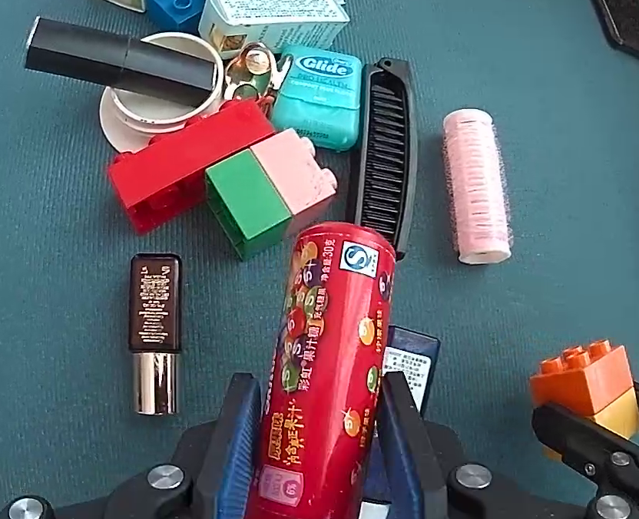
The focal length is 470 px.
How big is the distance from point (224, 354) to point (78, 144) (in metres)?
0.11

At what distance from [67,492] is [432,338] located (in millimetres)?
157

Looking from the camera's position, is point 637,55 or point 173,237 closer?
point 173,237

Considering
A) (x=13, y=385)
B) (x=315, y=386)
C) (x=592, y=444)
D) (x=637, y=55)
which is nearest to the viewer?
(x=315, y=386)

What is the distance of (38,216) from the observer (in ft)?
0.57

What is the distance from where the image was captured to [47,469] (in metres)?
0.15

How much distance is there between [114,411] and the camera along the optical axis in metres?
0.16

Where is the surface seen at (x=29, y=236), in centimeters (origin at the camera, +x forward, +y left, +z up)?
(17.2, 12.3, 1.0)

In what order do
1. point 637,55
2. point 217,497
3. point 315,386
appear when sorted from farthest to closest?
point 637,55 → point 315,386 → point 217,497

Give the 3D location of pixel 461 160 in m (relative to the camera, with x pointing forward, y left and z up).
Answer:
(0.200, -0.063, 0.044)

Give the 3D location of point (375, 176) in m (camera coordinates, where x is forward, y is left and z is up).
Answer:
(0.197, -0.024, 0.035)

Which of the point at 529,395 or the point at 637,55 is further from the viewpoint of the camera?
the point at 637,55

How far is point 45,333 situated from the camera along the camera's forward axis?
165mm

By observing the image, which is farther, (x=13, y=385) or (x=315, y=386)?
(x=13, y=385)

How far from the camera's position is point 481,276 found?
0.21 meters

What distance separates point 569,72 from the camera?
26.2 centimetres

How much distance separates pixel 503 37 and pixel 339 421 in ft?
0.85

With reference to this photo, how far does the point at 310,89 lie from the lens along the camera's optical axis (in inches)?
7.76

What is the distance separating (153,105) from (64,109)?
51mm

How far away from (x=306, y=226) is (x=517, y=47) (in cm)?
18.7

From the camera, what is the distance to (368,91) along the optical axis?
20.5 centimetres

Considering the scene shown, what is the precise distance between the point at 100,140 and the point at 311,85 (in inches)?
3.82

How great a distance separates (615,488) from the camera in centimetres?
11.1
